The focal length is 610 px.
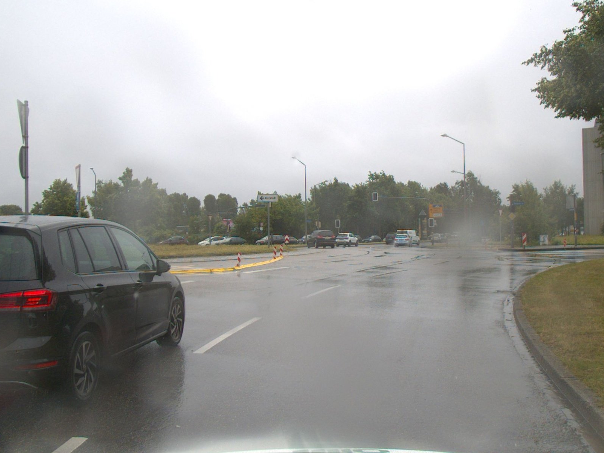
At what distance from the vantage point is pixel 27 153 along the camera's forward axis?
38.3 feet

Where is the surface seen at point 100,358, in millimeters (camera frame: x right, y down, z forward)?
(-1490, 926, 4524)

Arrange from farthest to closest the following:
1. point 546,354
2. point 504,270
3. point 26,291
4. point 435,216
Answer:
point 435,216
point 504,270
point 546,354
point 26,291

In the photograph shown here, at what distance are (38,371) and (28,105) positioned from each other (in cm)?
878

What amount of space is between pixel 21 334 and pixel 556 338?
6324mm

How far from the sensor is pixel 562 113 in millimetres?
12834

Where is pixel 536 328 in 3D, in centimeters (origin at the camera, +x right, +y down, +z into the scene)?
(328, 137, 851)

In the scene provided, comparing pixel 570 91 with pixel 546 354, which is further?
pixel 570 91

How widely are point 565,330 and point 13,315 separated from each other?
6.98 m

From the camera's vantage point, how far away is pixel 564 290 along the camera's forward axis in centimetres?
1323

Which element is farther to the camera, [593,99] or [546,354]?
[593,99]

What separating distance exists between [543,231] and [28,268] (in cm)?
6182

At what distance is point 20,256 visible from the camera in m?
4.72

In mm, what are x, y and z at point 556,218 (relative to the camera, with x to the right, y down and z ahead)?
(25187, -783, 60048)

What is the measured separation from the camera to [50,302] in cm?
467

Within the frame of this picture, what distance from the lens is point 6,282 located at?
4402 mm

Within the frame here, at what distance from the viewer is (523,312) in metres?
10.3

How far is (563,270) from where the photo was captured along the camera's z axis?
19.0 m

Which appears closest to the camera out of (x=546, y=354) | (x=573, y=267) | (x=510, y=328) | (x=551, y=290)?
(x=546, y=354)

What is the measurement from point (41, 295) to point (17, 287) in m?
0.19

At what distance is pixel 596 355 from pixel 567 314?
323 cm

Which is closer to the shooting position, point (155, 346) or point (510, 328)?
point (155, 346)

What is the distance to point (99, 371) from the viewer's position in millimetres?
4492
